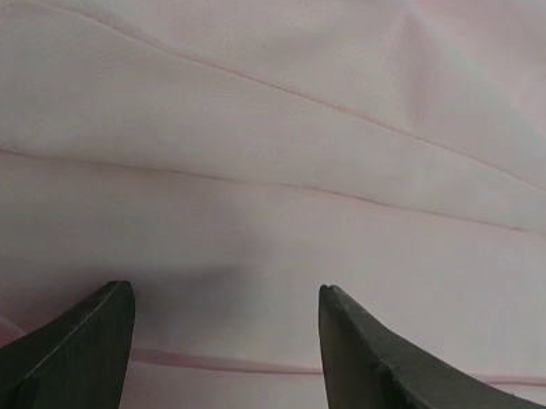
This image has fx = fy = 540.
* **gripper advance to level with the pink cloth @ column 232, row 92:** 0.049 m
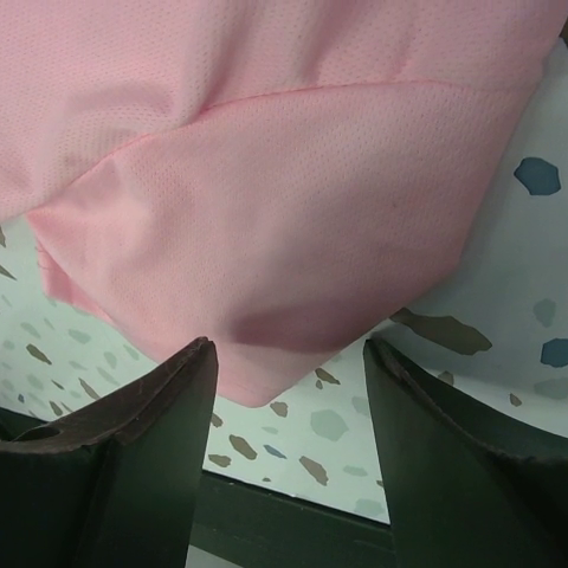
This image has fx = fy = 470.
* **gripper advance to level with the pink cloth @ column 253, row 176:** 0.021 m
